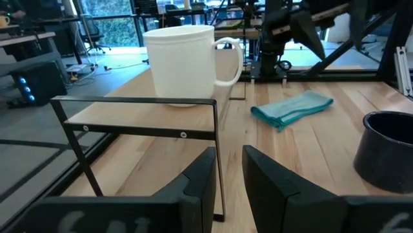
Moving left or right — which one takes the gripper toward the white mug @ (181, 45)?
Left.
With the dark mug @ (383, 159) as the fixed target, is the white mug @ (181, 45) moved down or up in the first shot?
Down.
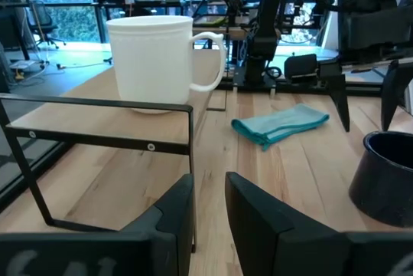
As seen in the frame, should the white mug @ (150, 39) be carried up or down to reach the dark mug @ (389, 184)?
Down.
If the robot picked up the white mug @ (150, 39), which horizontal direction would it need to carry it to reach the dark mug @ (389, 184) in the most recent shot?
Right.
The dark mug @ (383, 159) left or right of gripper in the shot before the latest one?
Right.
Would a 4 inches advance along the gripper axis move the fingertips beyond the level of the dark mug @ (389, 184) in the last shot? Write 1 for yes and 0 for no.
0
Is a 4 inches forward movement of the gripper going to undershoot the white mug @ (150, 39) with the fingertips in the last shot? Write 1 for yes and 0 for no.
1
